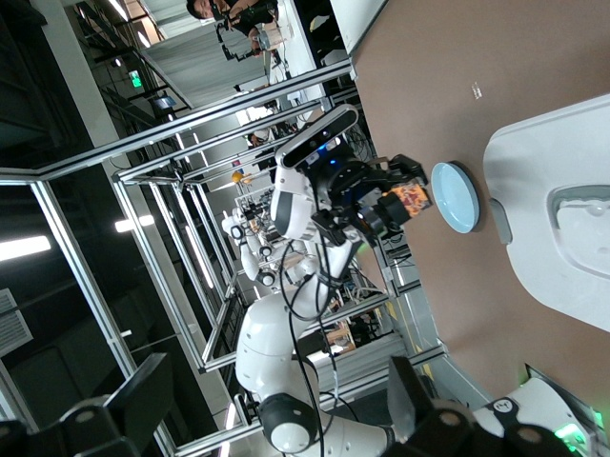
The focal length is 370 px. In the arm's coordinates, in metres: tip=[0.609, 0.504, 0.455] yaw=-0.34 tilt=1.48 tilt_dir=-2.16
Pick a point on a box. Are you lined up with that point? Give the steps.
Box: at (553, 228)
Where the gripper would land if it went straight down: right of the picture
Offset right in the picture ≈ 0.014 m (measured parallel to the ground, though from here the point appears left of the landing spot)
Offset up in the picture ≈ -0.224 m
Picture right, in the arm's axes = (cos(yaw), sin(yaw)) = (cos(-0.34), sin(-0.34)) = (0.943, -0.333)
Picture up, in the arm's axes = (-sin(yaw), cos(yaw)) = (0.333, 0.943)
Move = offset right · picture right + offset up · picture up = 0.014 · (0.943, -0.333) + (-0.224) · (0.333, 0.943) = (-0.061, -0.216) m
Target = tip + move = (0.609, 0.504) + (-0.061, -0.216) = (0.548, 0.288) m
Length of the move = √((-0.061)² + (-0.216)²) = 0.224 m
Lined up (within 0.02 m)? 0.224 ≥ 0.02, so no
